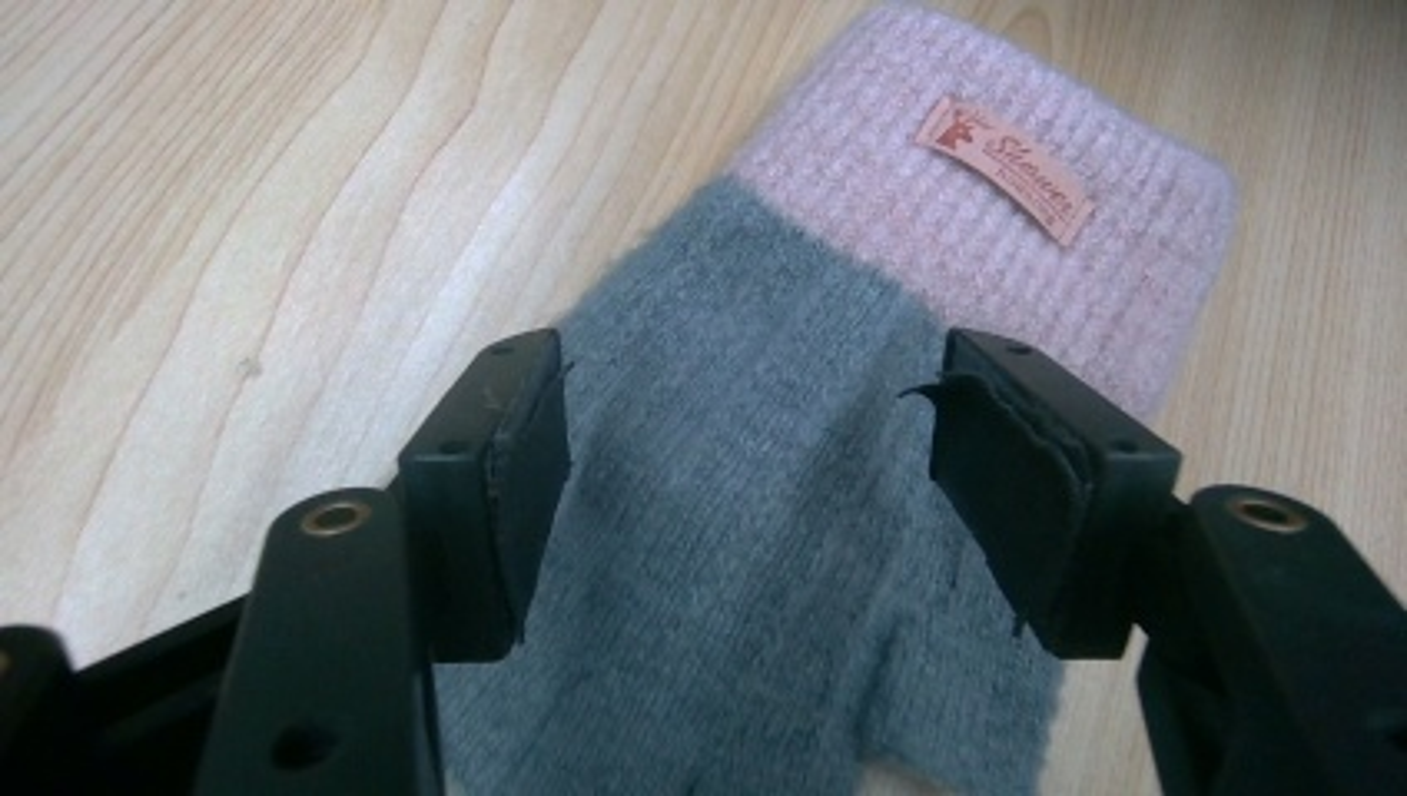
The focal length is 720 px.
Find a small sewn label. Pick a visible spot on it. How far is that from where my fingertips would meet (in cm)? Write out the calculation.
Where the fingertips would meet: at (735, 367), depth ≈ 10.8 cm
Small sewn label: at (963, 131), depth ≈ 11.9 cm
Forward = object depth − fingertip depth = 11.9 − 10.8 = 1.1 cm
Right of the fingertips ≈ 3.9 cm
Down from the fingertips ≈ -4.0 cm
Straight-line distance = √(forward² + right² + down²) = √(1.1² + 3.9² + (-4.0)²) = 5.7 cm
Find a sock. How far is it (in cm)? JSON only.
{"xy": [774, 641], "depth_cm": 10.8}
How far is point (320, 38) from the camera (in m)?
0.159
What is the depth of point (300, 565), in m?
0.062
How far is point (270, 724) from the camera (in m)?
0.048
